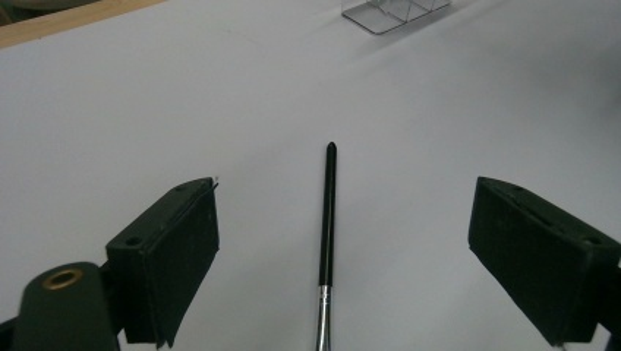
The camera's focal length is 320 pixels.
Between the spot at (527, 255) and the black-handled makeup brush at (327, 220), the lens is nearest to the spot at (527, 255).
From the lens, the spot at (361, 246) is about 18.3 cm away.
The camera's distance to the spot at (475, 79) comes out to 28.0 cm.
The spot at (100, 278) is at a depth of 6.2 cm.
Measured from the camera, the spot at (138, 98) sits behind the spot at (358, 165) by 3.8 cm.
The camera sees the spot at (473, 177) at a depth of 21.4 cm.
